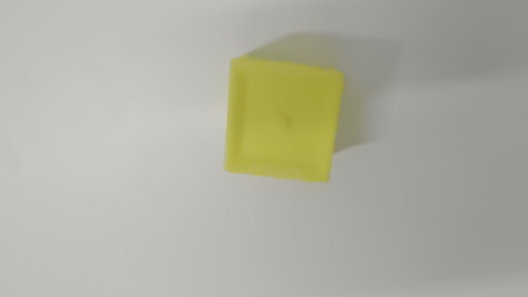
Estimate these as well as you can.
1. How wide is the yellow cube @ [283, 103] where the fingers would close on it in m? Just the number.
0.052
